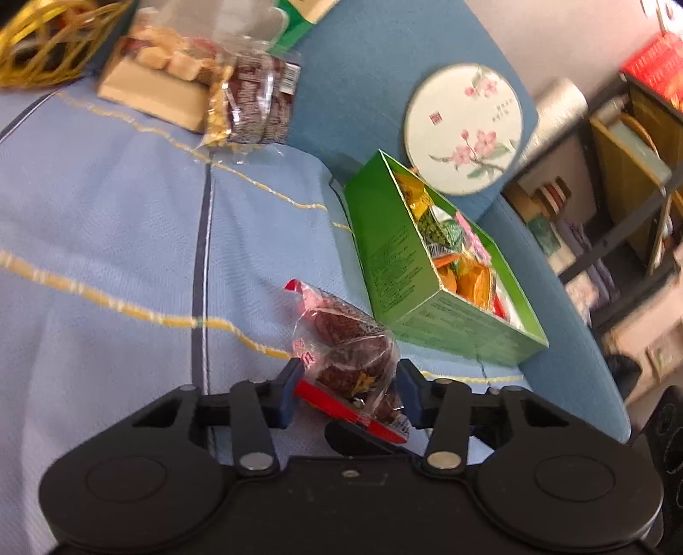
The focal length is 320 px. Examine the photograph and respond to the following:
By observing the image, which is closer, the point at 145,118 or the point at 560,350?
the point at 145,118

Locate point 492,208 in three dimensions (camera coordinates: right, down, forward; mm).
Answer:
(258, -152, 527)

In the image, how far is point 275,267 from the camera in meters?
0.21

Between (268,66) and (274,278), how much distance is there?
17.6cm

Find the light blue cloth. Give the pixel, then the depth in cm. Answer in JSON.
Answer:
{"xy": [127, 213], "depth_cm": 13.9}

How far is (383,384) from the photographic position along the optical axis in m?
0.15

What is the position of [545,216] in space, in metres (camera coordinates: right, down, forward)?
(0.454, -0.178, 0.631)

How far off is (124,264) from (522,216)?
0.70 meters

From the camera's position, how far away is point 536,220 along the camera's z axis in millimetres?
601

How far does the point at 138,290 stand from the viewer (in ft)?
0.40

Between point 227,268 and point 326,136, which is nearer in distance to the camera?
point 227,268

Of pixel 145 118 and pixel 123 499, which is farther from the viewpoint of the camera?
pixel 145 118

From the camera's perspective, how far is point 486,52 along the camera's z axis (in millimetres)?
340

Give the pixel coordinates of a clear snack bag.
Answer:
(345, 337)

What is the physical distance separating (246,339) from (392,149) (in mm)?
334

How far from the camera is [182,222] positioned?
0.17 meters

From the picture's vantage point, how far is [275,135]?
253mm

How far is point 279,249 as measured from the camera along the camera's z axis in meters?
0.22

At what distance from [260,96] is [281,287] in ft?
0.53
